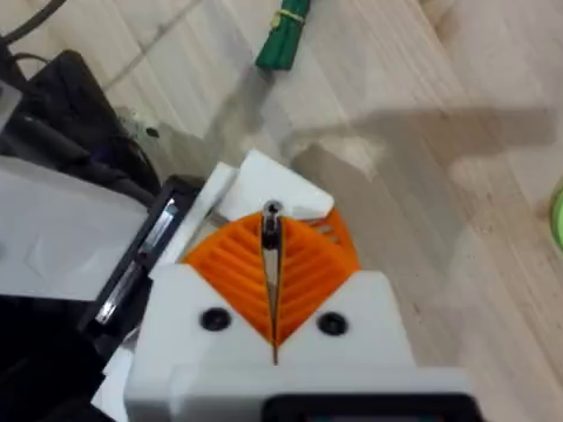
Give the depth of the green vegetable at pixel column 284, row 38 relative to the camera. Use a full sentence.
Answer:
In camera coordinates, the green vegetable at pixel column 284, row 38 has a depth of 35.3 cm.
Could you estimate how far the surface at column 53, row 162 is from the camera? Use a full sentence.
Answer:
From the viewpoint of this photo, the surface at column 53, row 162 is 22.6 cm away.
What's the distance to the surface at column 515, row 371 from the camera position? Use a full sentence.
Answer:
Relative to the camera, the surface at column 515, row 371 sits at a depth of 38.6 cm.
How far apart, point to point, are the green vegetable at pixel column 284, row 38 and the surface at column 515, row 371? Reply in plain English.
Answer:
Straight-line distance, the green vegetable at pixel column 284, row 38 to the surface at column 515, row 371: 35.0 cm.
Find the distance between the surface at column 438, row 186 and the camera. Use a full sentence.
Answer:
Seen from the camera, the surface at column 438, row 186 lies at a depth of 36.9 cm.
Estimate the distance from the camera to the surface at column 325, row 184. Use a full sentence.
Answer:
The surface at column 325, row 184 lies at roughly 39.0 cm from the camera.
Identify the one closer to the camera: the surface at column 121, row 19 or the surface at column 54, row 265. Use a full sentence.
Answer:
Between the surface at column 121, row 19 and the surface at column 54, row 265, the one closer to the camera is the surface at column 54, row 265.
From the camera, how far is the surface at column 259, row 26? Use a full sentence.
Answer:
Measured from the camera, the surface at column 259, row 26 is 37.6 cm away.
